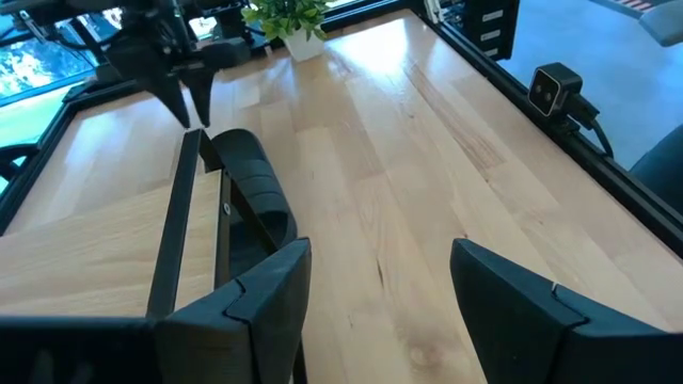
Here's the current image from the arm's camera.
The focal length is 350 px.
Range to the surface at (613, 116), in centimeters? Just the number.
129.8

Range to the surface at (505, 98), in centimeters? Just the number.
46.9

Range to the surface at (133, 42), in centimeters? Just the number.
36.3

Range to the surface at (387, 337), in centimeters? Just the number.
27.6

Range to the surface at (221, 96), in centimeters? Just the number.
63.5

